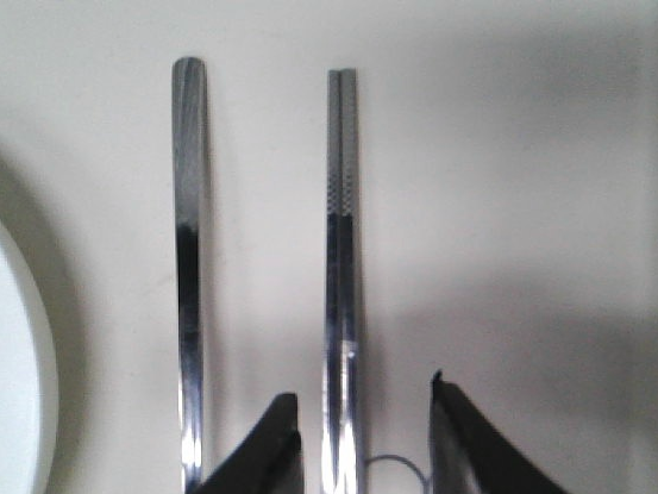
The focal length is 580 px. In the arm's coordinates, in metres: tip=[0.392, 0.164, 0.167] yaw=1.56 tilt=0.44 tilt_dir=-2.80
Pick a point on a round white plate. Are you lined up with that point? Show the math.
Round white plate: pixel (17, 356)
Where the gripper would land: (398, 394)
Offset right in the image ≈ -0.111 m
Offset up in the image ≈ 0.013 m
Image right, in the arm's axes = (cos(yaw), sin(yaw)) = (cos(1.56), sin(1.56)) = (0.011, 1.000)
Image up, in the arm's axes = (-sin(yaw), cos(yaw)) = (-1.000, 0.011)
Move = offset right × image right + offset up × image up = -0.111 × (0.011, 1.000) + 0.013 × (-1.000, 0.011) = (-0.014, -0.111) m
Target = tip + move = (0.392, 0.164) + (-0.014, -0.111) = (0.378, 0.053) m
Distance to move = √((-0.014)² + (-0.111)²) = 0.112 m
Lined up (within 0.02 m)? 0.112 ≥ 0.02, so no
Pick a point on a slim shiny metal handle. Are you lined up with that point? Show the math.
Slim shiny metal handle: pixel (188, 74)
Where the gripper would land: (398, 394)
Offset right in the image ≈ -0.057 m
Offset up in the image ≈ 0.093 m
Image right, in the arm's axes = (cos(yaw), sin(yaw)) = (cos(1.56), sin(1.56)) = (0.011, 1.000)
Image up, in the arm's axes = (-sin(yaw), cos(yaw)) = (-1.000, 0.011)
Move = offset right × image right + offset up × image up = -0.057 × (0.011, 1.000) + 0.093 × (-1.000, 0.011) = (-0.094, -0.056) m
Target = tip + move = (0.392, 0.164) + (-0.094, -0.056) = (0.298, 0.108) m
Distance to move = √((-0.094)² + (-0.056)²) = 0.109 m
Lined up (within 0.02 m)? 0.109 ≥ 0.02, so no
